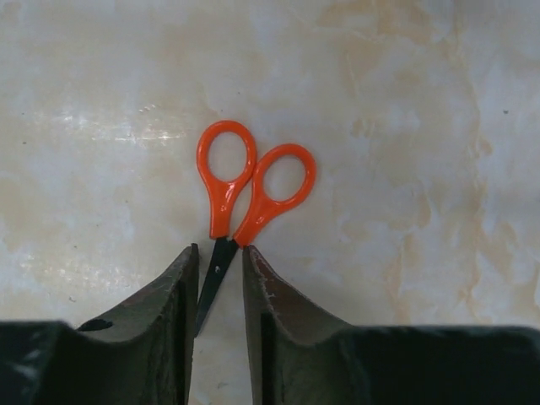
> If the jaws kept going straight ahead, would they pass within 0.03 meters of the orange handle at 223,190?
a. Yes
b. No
a
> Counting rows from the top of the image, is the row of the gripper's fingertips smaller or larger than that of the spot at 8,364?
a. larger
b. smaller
b
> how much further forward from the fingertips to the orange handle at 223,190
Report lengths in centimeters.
1.9 centimeters
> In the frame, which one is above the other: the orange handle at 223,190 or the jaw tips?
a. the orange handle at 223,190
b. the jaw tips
a
